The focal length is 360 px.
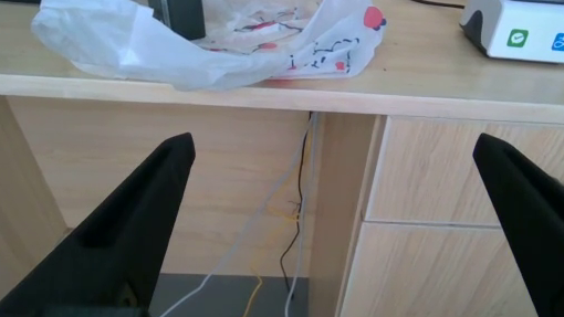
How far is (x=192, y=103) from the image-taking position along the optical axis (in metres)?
0.283

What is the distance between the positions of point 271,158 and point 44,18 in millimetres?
680

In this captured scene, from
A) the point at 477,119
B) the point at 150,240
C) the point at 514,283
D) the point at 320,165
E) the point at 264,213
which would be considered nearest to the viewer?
the point at 150,240

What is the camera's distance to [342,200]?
1.520 ft

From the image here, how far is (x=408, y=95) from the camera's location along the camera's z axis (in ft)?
0.895

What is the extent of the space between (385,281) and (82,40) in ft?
1.265

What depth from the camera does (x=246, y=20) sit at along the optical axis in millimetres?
388

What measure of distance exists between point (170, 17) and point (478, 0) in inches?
12.51

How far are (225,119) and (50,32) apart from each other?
0.616 m

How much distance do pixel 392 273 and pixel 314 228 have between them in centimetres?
48.6

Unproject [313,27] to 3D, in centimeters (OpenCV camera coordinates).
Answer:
(2.8, -11.6, 31.5)

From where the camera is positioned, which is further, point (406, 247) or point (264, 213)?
point (264, 213)

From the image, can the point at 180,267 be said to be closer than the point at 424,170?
No

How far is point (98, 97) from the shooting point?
290 mm

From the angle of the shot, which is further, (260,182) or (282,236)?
(282,236)

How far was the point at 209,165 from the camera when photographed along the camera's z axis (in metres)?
0.897

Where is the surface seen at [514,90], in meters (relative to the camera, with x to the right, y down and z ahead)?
(0.196, -0.058, 0.286)

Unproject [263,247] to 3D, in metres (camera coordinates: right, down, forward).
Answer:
(-0.054, 0.268, 1.066)

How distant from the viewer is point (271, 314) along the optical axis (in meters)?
1.053

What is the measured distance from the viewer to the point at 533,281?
9.0cm

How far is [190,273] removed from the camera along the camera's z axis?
1.164m

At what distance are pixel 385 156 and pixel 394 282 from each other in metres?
0.195

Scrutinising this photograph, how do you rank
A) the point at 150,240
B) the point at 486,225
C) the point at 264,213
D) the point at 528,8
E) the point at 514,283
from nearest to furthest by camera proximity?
the point at 150,240
the point at 528,8
the point at 486,225
the point at 514,283
the point at 264,213
